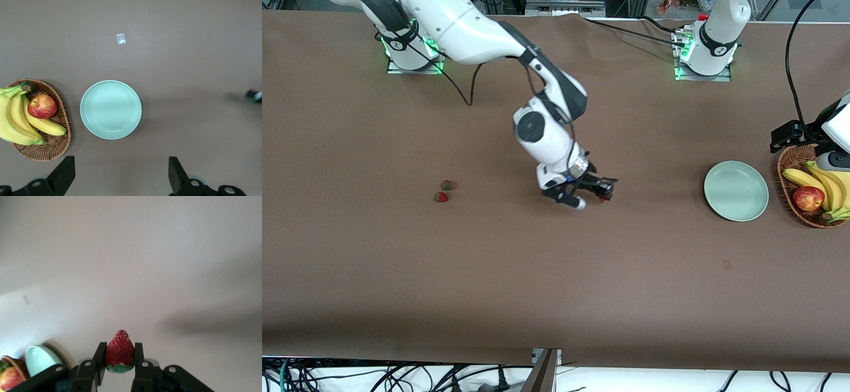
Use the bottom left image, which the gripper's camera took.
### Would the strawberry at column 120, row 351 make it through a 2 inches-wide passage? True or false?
True

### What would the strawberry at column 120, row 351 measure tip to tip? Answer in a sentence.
Taking its longest dimension, the strawberry at column 120, row 351 measures about 1.4 inches.

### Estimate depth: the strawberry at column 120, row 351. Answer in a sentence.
From the viewpoint of this photo, the strawberry at column 120, row 351 is 5.3 inches away.

